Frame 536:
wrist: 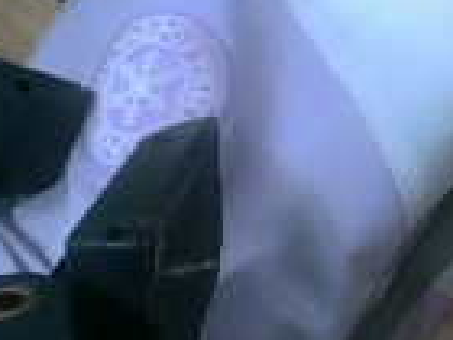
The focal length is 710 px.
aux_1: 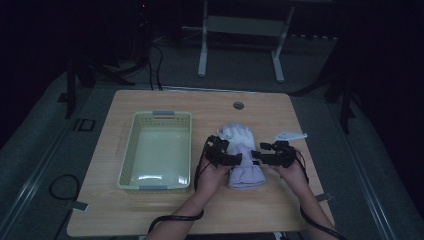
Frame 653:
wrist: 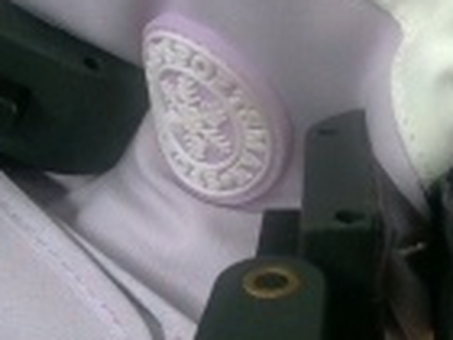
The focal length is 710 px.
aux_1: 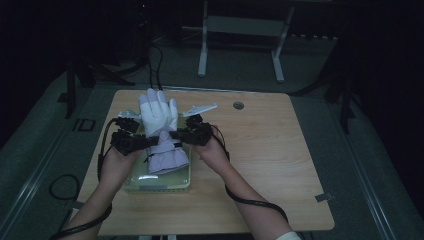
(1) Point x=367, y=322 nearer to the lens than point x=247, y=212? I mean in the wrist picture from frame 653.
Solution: Yes
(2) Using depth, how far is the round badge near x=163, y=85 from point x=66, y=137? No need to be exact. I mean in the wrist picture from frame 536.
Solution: Somewhere around 2 cm.
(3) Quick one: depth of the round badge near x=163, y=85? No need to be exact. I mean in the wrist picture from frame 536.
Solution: Approximately 10 cm.
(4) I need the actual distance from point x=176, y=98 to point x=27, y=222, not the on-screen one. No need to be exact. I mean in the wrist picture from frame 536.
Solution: 3 cm
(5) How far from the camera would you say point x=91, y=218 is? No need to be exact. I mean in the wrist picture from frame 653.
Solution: 13 cm.
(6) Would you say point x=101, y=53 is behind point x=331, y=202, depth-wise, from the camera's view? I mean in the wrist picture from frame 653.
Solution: Yes
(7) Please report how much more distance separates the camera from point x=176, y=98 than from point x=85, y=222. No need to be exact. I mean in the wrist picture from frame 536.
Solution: About 3 cm further away.
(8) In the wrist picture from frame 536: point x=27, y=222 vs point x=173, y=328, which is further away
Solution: That's point x=27, y=222.
